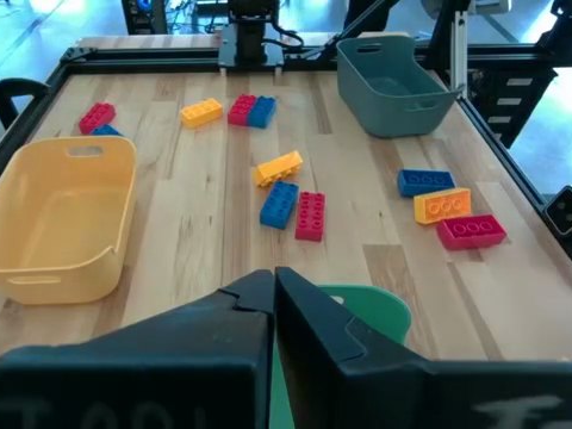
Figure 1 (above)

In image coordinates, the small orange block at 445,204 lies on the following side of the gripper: right.
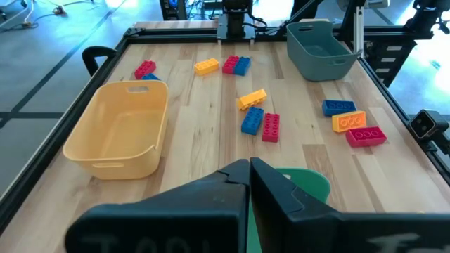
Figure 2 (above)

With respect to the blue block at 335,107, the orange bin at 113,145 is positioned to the left in the frame.
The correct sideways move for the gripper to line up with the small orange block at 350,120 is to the right.
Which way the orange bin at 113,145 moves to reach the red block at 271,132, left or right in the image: right.
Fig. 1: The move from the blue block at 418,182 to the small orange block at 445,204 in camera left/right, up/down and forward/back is 19 mm right, 28 mm down and 27 mm back.
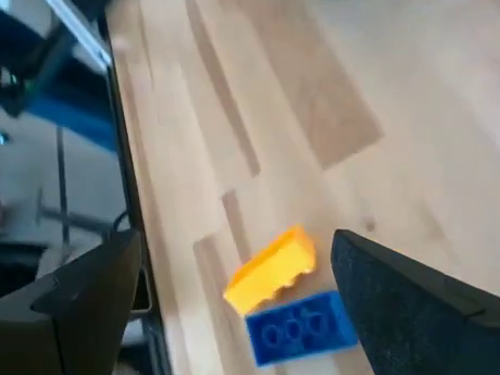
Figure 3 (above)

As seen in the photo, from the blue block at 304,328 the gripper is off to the left.
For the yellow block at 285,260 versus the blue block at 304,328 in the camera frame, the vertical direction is up.
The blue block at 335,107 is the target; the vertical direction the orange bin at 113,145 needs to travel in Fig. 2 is up.
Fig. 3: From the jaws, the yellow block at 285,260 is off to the right as seen in the photo.
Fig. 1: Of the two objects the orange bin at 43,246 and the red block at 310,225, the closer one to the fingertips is the red block.
